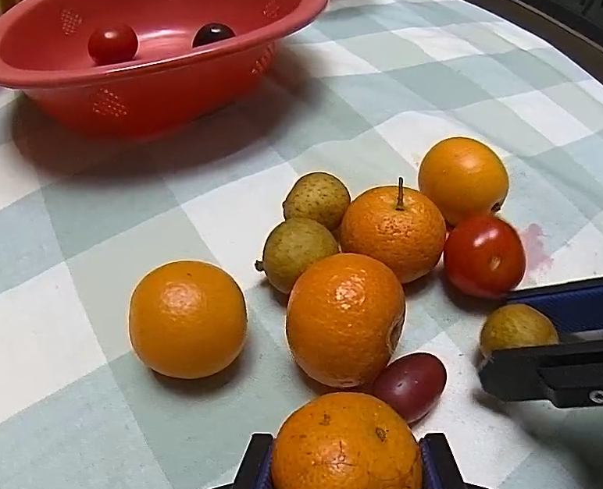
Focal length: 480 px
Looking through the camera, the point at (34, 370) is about 6 inches away.
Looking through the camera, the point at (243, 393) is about 6 inches away.
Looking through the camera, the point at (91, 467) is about 5 inches away.
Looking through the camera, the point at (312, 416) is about 4 inches away.
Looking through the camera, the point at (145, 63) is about 7 inches away.
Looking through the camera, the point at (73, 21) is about 11 inches away.
